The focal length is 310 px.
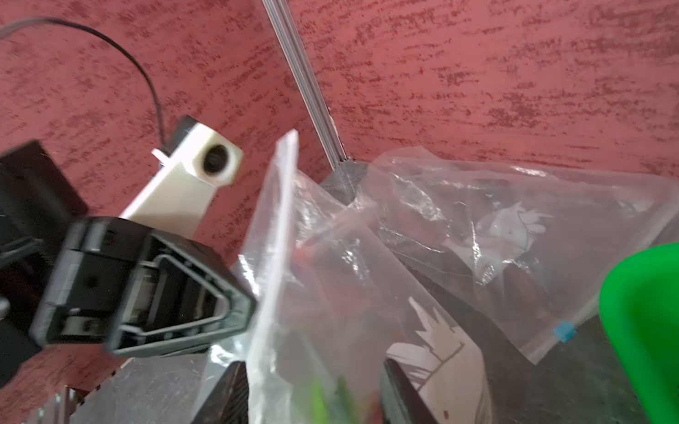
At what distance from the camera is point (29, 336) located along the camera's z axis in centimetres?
19.3

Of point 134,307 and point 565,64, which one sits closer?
point 134,307

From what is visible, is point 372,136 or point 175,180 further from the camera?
point 372,136

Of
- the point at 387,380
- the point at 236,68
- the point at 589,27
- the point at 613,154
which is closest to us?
the point at 387,380

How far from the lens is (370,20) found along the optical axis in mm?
519

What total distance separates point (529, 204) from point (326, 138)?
52.8 centimetres

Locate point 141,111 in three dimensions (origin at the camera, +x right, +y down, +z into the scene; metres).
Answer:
(-0.359, -0.170, 0.523)

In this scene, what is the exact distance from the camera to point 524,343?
277 mm

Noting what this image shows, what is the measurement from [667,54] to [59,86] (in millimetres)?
764

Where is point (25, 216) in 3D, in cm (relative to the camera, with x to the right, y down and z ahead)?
(-20.1, 0.3, 18.0)

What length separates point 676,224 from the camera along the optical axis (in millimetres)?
303

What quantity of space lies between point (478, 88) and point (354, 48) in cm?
24.1

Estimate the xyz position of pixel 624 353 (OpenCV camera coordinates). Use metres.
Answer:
(0.188, 0.088, 0.226)

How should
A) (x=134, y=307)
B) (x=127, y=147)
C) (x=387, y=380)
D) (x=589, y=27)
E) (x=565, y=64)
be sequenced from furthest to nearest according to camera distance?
(x=127, y=147) > (x=565, y=64) > (x=589, y=27) > (x=134, y=307) > (x=387, y=380)

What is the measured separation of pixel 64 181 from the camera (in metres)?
0.203

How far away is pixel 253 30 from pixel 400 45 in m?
0.318

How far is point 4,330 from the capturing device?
0.182 metres

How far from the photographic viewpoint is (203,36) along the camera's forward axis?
564mm

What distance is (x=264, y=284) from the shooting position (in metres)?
0.140

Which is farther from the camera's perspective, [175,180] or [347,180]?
[347,180]

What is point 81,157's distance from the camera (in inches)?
18.88

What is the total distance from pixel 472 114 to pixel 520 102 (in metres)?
0.072

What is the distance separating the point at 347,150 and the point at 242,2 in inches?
15.26
